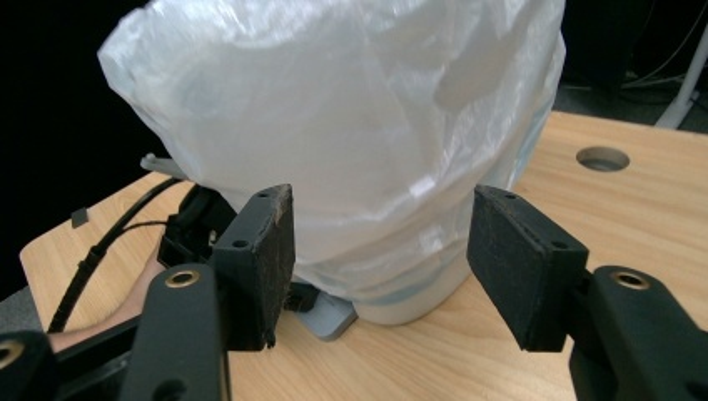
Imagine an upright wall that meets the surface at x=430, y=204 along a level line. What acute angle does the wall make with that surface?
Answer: ~24°
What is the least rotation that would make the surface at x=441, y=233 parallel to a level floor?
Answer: ~83°
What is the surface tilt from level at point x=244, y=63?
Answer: ~83°
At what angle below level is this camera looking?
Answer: ~38°
